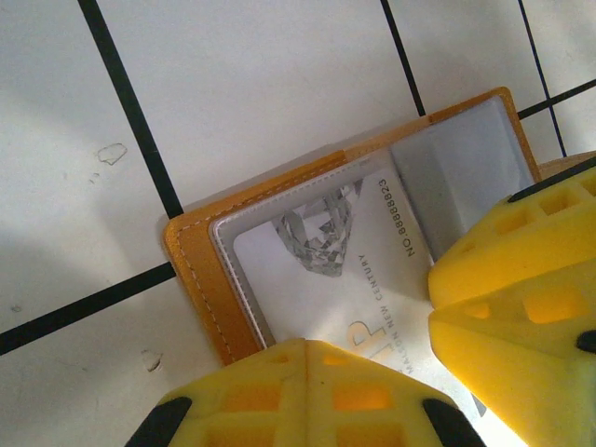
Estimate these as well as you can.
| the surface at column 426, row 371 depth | 114 millimeters |
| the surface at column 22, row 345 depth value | 73 millimeters |
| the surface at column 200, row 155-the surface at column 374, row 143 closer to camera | the surface at column 200, row 155 |
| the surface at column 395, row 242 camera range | 113 millimeters |
